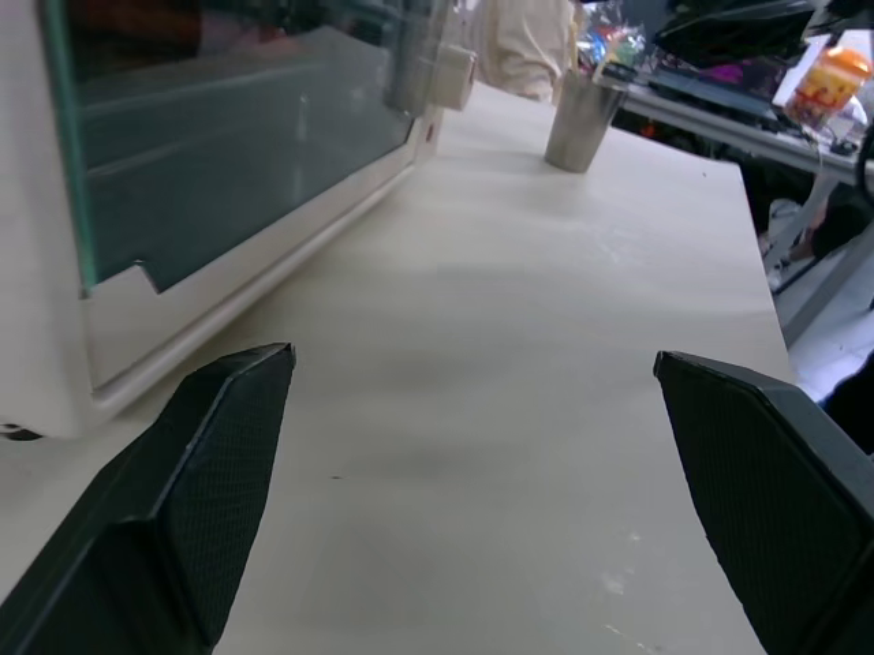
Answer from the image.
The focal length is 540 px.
Any idea how wide the metal cup is? Round it.

5 centimeters

How long would the metal cup be if I held it up to a ruler? Round it.

8 centimeters

Estimate how far from the lens the metal cup is. Round it.

47 centimeters

